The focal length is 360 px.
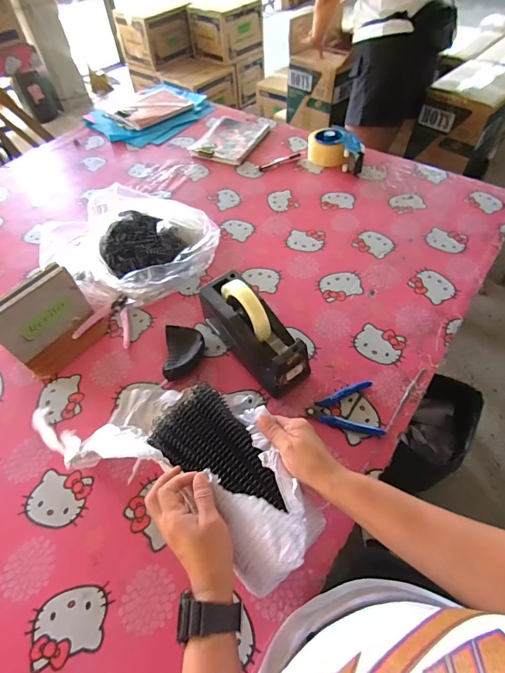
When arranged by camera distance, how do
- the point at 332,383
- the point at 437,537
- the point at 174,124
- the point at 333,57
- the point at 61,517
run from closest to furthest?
the point at 437,537 → the point at 61,517 → the point at 332,383 → the point at 174,124 → the point at 333,57

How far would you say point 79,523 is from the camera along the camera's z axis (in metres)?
0.485

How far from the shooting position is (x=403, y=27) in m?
1.159

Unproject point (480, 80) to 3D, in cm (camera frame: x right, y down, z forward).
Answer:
(83.5, -93.7, 132.4)

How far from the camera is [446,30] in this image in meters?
1.248

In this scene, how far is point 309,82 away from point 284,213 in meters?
1.246

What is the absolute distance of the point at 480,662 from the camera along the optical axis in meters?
0.205

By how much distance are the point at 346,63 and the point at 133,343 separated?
1583 mm

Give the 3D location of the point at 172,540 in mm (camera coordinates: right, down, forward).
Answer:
(-82, 208, 375)

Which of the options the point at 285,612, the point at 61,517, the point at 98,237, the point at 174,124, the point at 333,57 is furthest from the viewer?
the point at 333,57

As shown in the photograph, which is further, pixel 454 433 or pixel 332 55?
pixel 332 55

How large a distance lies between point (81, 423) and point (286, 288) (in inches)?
16.79

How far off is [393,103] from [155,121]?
2.886ft

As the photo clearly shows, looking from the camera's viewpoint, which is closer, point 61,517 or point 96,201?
point 61,517

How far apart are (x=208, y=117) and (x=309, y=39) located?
796 millimetres

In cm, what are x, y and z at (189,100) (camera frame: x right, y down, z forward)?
(-20.2, -75.1, 115.6)

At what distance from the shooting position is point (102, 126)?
43.52 inches

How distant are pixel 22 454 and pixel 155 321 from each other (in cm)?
28.9

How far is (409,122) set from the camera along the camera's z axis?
149.0 centimetres

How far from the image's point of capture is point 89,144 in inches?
41.78

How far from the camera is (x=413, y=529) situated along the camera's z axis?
36.0 cm

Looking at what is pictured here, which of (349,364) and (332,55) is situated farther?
(332,55)

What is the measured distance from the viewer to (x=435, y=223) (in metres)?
0.800
